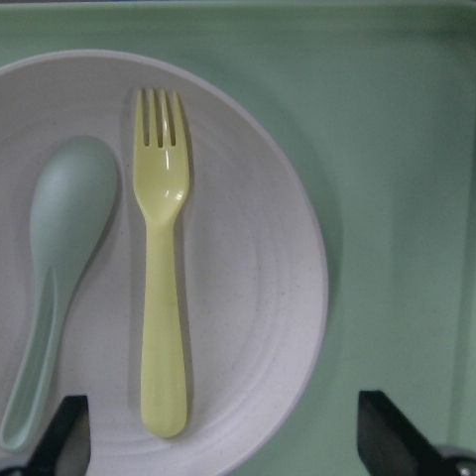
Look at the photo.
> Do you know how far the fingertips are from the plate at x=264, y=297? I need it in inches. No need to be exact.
3 inches
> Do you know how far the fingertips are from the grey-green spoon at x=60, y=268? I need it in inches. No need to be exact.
4 inches
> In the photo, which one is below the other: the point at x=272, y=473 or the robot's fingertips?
the point at x=272, y=473
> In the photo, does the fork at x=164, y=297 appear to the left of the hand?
yes
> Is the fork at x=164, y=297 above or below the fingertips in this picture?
above
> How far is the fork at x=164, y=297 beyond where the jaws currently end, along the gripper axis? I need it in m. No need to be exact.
0.05 metres
